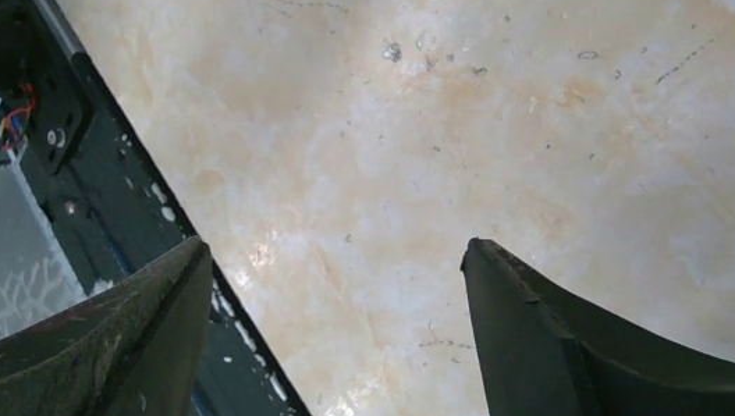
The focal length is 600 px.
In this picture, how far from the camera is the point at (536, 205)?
It's 23.7 centimeters away.
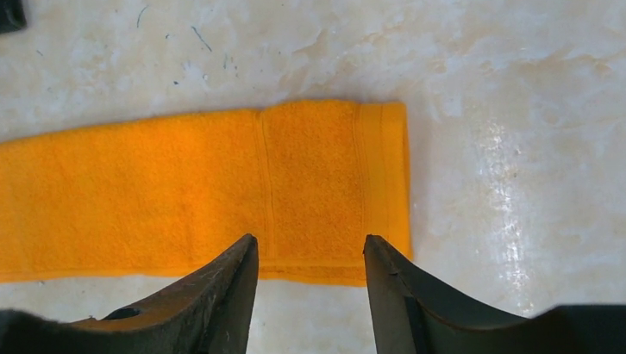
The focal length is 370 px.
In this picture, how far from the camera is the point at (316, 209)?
It's 26.2 centimeters away.
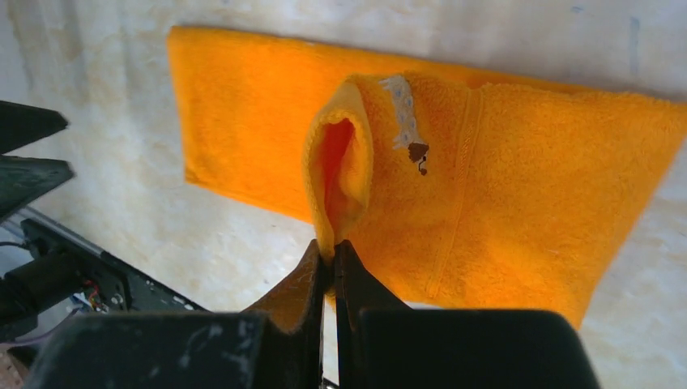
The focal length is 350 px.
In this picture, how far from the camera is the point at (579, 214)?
It's 17.1 centimeters away.
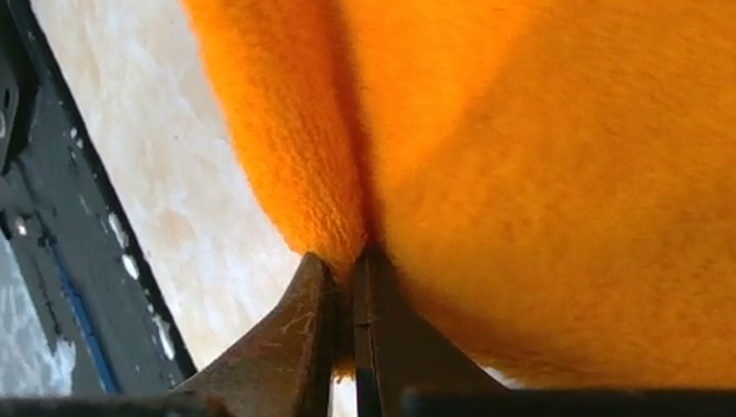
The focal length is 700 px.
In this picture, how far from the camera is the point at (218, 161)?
It's 20.9 centimeters away.
